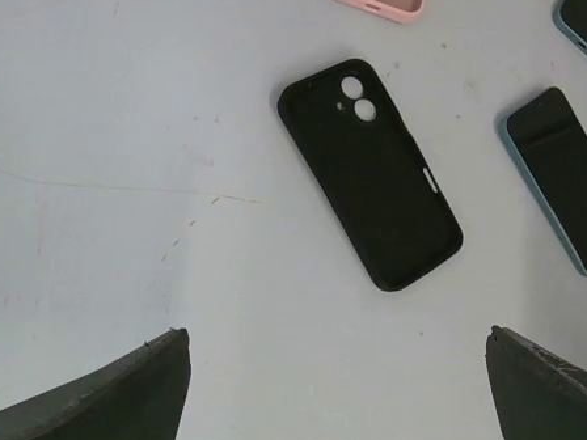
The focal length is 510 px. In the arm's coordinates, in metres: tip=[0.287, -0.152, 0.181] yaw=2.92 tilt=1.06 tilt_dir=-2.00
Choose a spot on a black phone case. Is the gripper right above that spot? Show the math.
Black phone case: at (370, 168)
Spot straight below the gripper: (235, 347)
Gap right in the image ≈ 0.087 m
Gap up in the image ≈ 0.121 m
Image right, in the arm's axes = (cos(yaw), sin(yaw)) = (cos(2.92), sin(2.92)) = (-0.976, 0.220)
Image up, in the arm's axes = (-sin(yaw), cos(yaw)) = (-0.220, -0.976)
Move = gap right × image right + gap up × image up = 0.087 × (-0.976, 0.220) + 0.121 × (-0.220, -0.976) = (-0.112, -0.099) m
New position = tip + move = (0.287, -0.152) + (-0.112, -0.099) = (0.175, -0.251) m
Distance to move = √((-0.112)² + (-0.099)²) = 0.149 m
Lined up (within 0.02 m)? 0.149 ≥ 0.02, so no
